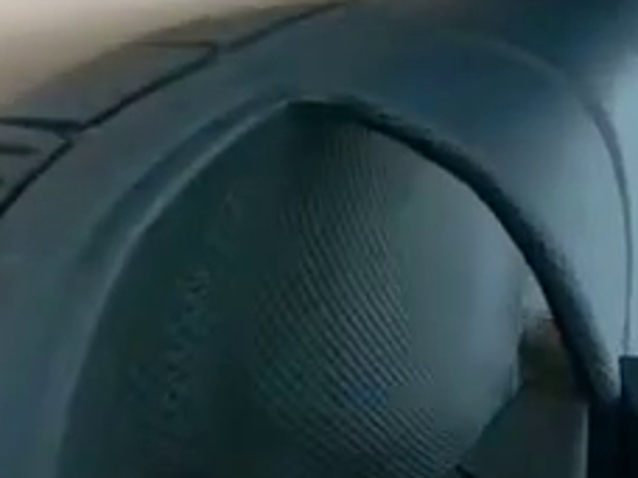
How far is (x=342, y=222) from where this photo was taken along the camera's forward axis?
0.15 metres

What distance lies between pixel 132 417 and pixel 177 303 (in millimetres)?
16

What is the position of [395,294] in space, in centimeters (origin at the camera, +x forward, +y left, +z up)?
(15.3, -1.3, -0.9)

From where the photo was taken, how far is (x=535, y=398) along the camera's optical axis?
88 millimetres

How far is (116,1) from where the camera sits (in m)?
0.19

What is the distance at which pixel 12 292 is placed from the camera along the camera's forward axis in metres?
0.10

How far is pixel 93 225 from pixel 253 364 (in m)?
0.04

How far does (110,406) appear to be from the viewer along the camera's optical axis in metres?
0.12

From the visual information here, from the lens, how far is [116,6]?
19.3 cm

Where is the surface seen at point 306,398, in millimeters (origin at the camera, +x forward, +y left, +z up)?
(143, 1, -25)

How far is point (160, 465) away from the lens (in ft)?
0.42

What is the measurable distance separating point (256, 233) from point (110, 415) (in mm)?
32

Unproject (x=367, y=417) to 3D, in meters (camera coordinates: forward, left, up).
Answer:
(0.148, -0.008, -0.029)

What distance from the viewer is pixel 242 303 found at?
0.450 ft

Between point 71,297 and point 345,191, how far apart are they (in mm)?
54

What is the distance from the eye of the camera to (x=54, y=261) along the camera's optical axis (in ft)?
0.34
